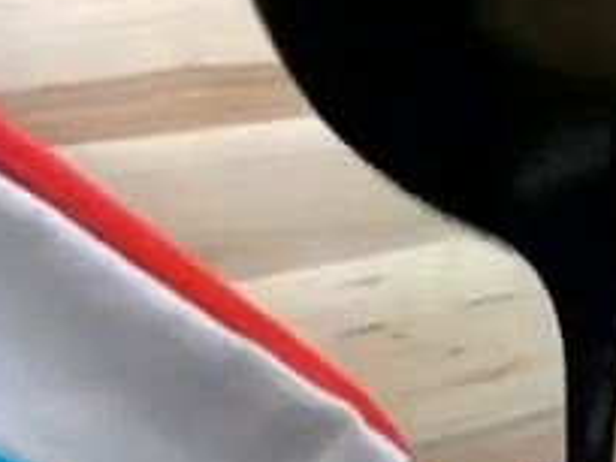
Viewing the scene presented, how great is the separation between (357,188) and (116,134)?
0.065m

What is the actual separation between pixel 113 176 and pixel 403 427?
3.98 inches

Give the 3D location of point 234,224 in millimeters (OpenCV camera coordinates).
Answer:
(-18, -1, 273)

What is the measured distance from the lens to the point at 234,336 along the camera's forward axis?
0.789ft

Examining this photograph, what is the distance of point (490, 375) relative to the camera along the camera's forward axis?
0.286m

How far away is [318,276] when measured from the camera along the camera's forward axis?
27.8 cm

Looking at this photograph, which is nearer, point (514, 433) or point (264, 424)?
point (264, 424)

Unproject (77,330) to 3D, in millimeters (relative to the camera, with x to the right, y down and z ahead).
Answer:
(-51, 24, 240)

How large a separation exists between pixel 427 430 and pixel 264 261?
66 mm

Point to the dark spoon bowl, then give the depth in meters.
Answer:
(602,16), 0.092 meters

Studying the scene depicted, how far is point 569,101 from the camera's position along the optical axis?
96mm

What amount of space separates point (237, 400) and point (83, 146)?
76 mm

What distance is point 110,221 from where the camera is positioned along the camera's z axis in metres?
0.241

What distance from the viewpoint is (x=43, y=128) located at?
0.868 ft

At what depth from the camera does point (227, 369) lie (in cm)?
24.0

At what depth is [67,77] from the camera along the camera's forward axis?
0.884 ft

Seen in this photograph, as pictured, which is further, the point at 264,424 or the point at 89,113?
the point at 89,113
